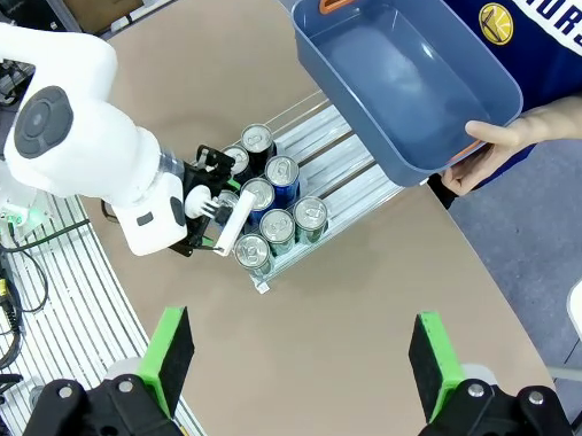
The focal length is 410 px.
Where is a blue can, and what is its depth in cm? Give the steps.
Location: (284, 171)
Edge pixels: (270, 182), (299, 182)
Size in the image = 299 − 270 = 29 px
True size ≈ 4.4 cm
Depth = focal length × true size ÷ size in the image = 410 × 4.4 ÷ 29 = 62.2 cm
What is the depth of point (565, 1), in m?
0.378
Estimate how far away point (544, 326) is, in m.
1.545
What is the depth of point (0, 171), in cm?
77.1
